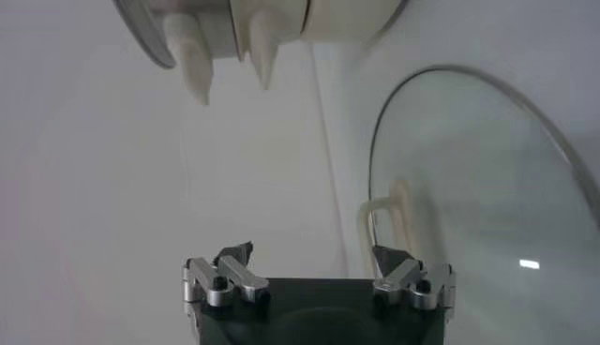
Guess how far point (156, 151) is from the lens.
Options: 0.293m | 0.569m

0.569m

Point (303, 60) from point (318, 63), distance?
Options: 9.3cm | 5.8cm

5.8cm

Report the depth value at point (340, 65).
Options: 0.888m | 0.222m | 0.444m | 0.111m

0.444m

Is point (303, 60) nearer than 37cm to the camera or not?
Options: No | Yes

No

